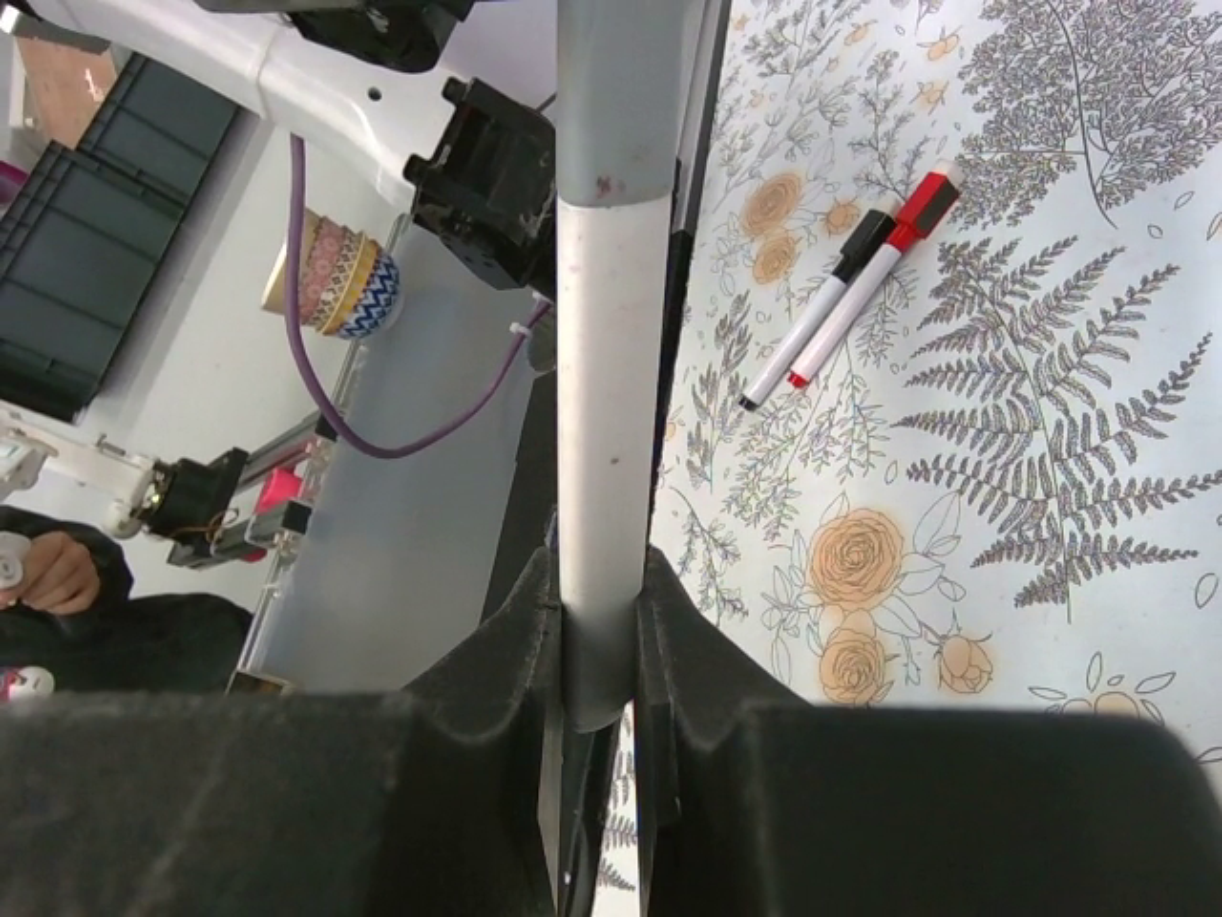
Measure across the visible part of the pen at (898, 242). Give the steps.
Physical size ~ 11.4 cm
Edge pixels: (791, 383), (957, 166)
Size in pixels = sqrt((957 - 791)**2 + (383 - 166)**2) = 273 px
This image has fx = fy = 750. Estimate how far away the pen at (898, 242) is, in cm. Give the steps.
Depth = focal length * physical size / size in pixels = 750 * 11.4 / 273 = 31.3 cm
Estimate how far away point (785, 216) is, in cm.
39.2
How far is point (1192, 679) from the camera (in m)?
0.193
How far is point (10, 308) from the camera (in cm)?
184.8
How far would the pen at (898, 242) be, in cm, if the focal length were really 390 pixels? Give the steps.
Depth = focal length * physical size / size in pixels = 390 * 11.4 / 273 = 16.3 cm
